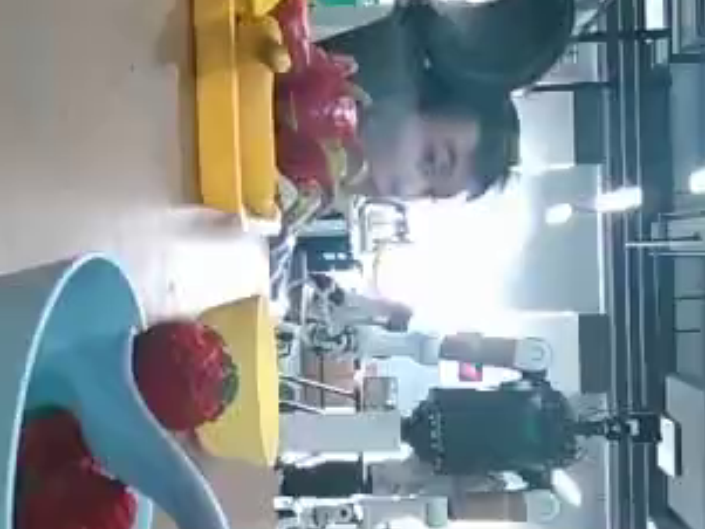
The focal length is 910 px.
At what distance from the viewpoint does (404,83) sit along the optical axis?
1.189m

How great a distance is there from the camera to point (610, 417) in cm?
255.9

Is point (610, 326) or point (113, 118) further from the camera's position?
point (610, 326)

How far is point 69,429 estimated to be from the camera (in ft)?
0.756

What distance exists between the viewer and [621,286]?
743.8 cm

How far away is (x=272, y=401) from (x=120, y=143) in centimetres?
27.7

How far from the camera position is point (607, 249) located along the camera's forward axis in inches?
291.36

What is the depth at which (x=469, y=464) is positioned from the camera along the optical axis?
8.188 ft

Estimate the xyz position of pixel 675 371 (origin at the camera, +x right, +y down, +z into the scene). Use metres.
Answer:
(2.593, 0.867, 7.468)

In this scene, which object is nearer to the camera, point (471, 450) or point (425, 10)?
point (425, 10)

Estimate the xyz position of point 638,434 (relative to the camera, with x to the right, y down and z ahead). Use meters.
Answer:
(0.785, 0.472, 2.547)

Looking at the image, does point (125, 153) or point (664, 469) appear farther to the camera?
point (664, 469)

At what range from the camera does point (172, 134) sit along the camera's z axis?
560mm

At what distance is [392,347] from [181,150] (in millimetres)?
2138

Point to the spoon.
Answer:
(144, 457)

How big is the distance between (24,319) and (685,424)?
765.7 cm

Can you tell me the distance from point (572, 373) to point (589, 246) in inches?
41.18

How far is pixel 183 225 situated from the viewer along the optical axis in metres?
0.582
